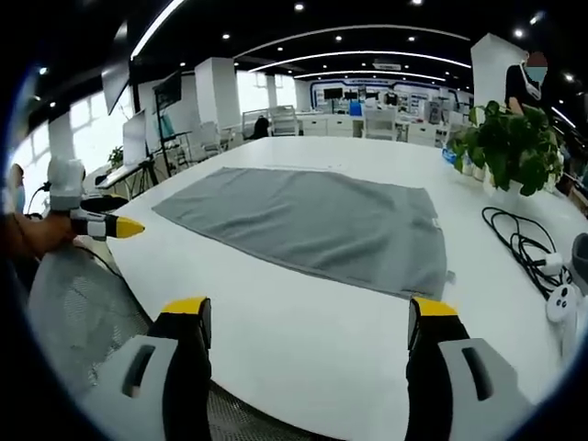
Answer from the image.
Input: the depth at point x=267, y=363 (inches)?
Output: That's 6 inches.
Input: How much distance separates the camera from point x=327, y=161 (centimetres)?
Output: Depth: 66 centimetres.
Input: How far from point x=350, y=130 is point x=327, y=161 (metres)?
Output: I get 2.22 metres.
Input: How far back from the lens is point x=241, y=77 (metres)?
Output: It's roughly 4.76 metres from the lens.
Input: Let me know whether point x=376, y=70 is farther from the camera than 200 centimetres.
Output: yes
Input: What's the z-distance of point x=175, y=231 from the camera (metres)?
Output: About 0.35 metres.
